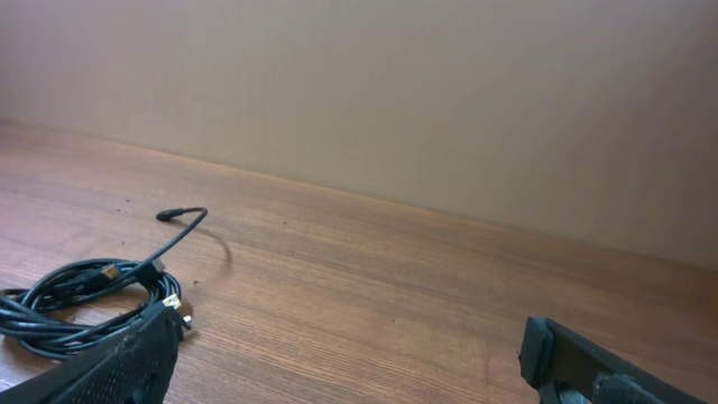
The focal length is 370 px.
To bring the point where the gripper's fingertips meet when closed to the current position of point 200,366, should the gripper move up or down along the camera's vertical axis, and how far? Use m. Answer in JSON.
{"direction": "down", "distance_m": 0.100}

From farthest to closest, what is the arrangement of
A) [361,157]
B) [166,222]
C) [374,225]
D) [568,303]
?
[361,157] > [374,225] > [166,222] > [568,303]

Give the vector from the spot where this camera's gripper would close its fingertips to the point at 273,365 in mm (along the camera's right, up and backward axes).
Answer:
(-69, -103, -211)

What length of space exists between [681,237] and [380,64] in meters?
0.533

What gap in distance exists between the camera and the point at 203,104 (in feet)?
2.174

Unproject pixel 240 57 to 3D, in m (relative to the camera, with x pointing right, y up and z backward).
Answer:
(-0.194, 0.243, -0.613)

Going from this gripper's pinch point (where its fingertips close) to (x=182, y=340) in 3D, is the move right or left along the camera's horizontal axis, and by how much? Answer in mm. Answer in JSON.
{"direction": "left", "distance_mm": 151}

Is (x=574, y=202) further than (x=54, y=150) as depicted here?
No

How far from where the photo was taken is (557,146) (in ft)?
1.796

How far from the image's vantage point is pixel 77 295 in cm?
33.3

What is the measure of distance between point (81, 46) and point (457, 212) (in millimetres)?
758

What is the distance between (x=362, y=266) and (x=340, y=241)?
0.061 metres

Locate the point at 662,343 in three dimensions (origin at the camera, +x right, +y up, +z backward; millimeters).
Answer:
(333, -154, -390)

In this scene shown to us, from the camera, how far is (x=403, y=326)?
0.368 m

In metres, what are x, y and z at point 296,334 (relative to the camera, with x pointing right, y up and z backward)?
(-0.055, -0.125, -0.340)

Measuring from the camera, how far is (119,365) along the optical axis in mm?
72

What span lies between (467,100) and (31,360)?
0.575 m

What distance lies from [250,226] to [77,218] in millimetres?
218

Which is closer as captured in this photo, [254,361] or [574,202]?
[254,361]

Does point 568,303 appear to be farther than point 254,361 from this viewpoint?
Yes

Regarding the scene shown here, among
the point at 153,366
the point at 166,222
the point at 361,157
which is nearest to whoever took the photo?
the point at 153,366

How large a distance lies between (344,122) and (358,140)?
0.038 metres

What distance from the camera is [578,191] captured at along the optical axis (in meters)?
0.565

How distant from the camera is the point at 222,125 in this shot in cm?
67.0

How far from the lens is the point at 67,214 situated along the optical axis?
1.547ft

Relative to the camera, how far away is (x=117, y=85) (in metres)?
0.691

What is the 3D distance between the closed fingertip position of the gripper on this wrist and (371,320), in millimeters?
288
